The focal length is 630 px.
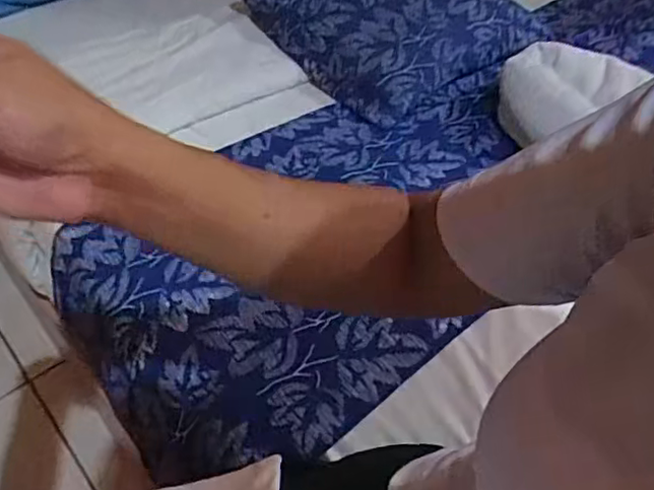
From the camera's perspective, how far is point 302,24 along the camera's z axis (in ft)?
3.04

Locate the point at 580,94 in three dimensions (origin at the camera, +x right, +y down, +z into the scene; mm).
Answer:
(327, -195, 814)

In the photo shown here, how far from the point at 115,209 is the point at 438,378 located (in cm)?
42.4

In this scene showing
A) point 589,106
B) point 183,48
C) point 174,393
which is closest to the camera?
point 174,393

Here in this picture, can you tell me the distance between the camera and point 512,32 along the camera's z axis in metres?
0.98

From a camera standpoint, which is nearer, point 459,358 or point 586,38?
point 459,358

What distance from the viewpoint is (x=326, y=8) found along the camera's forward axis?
36.83 inches

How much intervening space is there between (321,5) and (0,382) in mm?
953

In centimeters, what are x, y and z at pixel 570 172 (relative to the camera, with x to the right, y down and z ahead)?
(11.8, -3.5, 30.8)

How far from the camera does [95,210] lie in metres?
0.28

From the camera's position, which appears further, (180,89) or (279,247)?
(180,89)

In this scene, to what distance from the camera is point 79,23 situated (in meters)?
1.27

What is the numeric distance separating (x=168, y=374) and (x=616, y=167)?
0.49 metres

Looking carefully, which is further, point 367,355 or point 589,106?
point 589,106

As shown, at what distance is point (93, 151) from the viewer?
0.26 metres

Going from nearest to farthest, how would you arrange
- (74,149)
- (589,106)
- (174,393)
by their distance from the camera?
(74,149) < (174,393) < (589,106)

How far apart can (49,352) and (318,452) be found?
2.800 ft

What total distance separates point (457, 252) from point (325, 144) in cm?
51.3

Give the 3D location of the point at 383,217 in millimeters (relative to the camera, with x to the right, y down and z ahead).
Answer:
(34, -17, 381)

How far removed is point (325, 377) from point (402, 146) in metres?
0.36

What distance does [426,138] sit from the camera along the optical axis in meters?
0.86

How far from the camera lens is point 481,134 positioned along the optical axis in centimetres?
88.6

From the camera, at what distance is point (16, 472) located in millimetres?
1136
